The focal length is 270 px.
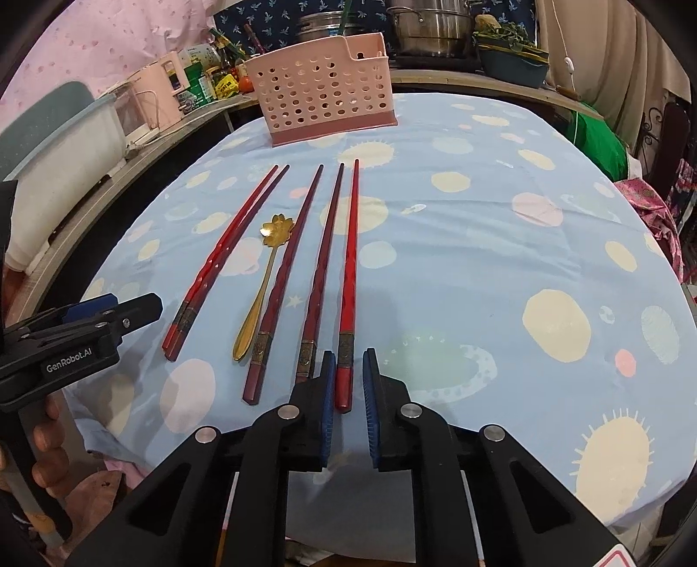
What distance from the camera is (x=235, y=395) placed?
0.127 m

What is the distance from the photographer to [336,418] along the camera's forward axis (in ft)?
0.370

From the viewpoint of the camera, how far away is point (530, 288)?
0.133 meters

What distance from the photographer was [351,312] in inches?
5.70

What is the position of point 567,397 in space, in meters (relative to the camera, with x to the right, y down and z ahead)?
(0.106, 0.051, 0.092)

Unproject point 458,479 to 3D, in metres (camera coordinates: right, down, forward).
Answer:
(0.025, 0.044, 0.048)

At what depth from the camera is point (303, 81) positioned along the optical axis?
0.265 m

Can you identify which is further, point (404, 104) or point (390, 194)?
point (404, 104)

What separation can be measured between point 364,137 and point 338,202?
0.474 ft

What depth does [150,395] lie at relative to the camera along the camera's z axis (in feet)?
0.433

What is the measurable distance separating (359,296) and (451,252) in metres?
0.065

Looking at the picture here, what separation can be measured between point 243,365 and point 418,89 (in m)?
0.702

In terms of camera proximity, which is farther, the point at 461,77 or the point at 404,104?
the point at 461,77

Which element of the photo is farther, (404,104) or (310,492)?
(404,104)

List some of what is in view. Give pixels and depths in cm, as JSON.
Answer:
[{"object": "tablecloth", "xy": [479, 261], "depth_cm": 15.2}]

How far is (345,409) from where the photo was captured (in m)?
0.113

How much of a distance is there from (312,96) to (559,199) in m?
0.311

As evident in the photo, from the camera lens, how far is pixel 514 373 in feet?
0.355
